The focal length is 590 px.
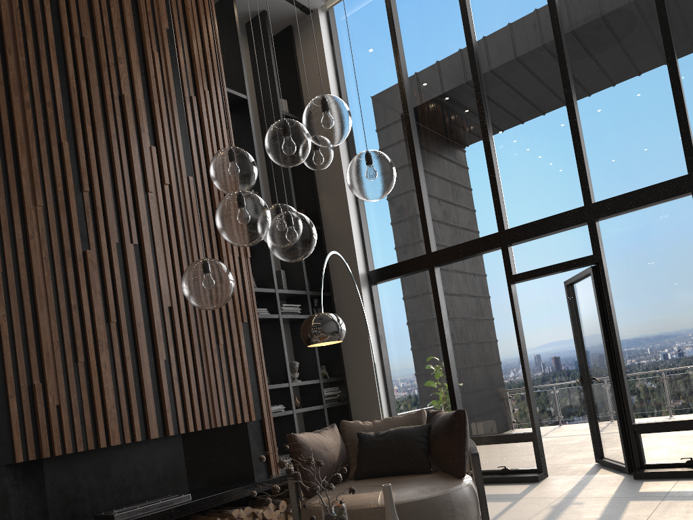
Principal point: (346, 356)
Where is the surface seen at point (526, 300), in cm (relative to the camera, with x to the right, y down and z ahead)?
(716, -224, 2360)

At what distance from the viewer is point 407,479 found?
14.9ft

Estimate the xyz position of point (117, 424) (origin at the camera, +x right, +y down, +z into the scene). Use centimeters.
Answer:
(-176, 52, 454)

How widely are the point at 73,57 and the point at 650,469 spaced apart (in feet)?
19.6

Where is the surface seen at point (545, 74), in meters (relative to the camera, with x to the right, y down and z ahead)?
(1.94, -2.75, 5.78)

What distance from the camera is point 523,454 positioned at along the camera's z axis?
6.06m

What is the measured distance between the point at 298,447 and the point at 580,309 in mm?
3431

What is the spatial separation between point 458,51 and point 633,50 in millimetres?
1785

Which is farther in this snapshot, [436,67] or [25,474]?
[436,67]

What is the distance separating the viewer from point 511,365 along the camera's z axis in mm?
6122

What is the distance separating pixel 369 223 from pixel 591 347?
2905mm

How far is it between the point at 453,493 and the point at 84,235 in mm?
3374

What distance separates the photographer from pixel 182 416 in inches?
197

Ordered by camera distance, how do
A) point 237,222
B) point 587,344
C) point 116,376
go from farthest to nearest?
point 587,344 → point 116,376 → point 237,222

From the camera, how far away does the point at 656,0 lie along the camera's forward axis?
5.07 metres

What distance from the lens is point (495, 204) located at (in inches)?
238

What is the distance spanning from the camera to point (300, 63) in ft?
24.0

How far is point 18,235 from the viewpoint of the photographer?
13.7 feet

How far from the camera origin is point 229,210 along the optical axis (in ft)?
8.06

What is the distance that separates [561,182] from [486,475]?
3.03 metres

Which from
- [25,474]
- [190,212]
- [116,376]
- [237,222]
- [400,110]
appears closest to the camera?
[237,222]

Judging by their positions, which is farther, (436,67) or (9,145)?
(436,67)

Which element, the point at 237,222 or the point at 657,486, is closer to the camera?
the point at 237,222
